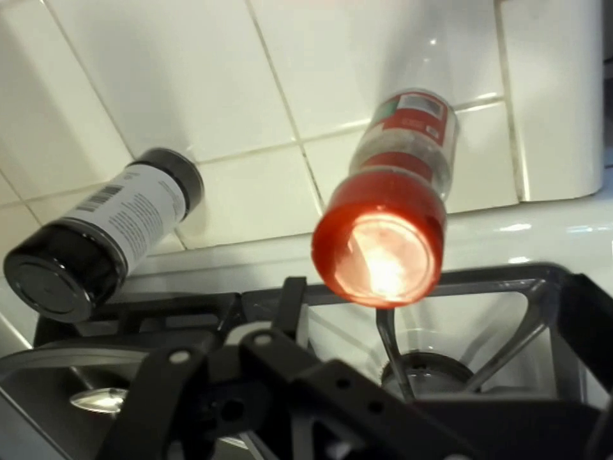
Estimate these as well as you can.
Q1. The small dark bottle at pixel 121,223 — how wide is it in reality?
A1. about 4.2 cm

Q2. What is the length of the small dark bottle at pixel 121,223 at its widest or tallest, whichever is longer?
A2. about 11.5 cm

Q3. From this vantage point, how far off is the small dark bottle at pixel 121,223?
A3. about 23.4 cm

